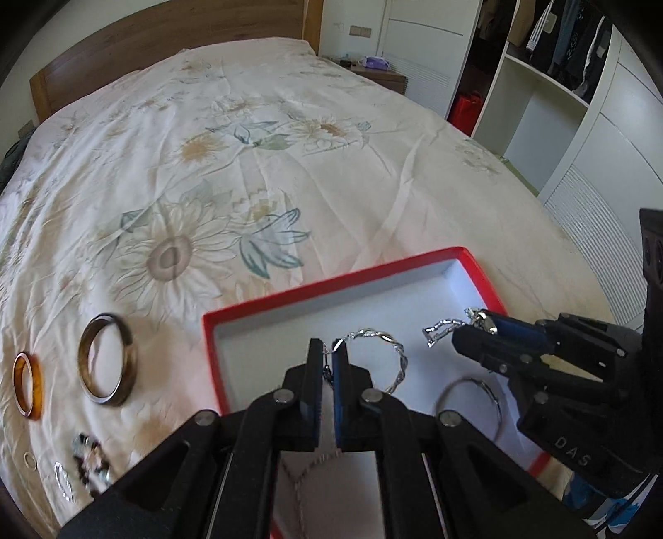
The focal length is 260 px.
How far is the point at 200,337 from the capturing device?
0.169 meters

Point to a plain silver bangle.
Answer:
(487, 388)

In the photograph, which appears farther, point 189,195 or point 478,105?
point 478,105

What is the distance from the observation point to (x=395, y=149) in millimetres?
319

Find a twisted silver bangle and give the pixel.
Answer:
(396, 353)

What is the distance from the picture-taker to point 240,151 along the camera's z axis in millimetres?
297

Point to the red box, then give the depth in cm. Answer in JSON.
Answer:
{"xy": [332, 286], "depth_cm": 16.4}

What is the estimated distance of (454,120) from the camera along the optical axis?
3.737ft

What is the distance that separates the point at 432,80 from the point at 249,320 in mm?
1639

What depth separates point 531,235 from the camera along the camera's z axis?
25.3 cm

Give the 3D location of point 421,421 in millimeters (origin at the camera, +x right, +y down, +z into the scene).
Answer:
(30, 45, 68)

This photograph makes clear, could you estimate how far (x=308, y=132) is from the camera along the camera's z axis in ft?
1.102

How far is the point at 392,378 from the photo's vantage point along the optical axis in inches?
6.61

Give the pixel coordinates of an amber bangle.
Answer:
[27,392]

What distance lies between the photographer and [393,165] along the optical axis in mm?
289

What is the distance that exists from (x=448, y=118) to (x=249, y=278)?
1561 millimetres

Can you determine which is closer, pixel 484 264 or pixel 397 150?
pixel 484 264

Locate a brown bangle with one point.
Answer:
(108, 365)

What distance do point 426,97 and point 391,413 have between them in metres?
1.697

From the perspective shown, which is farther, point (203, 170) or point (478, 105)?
point (478, 105)

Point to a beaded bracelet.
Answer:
[89,456]

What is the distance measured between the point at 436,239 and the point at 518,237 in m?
0.128

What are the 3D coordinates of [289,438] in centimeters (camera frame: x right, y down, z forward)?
(-1.2, 4.9, 6.7)
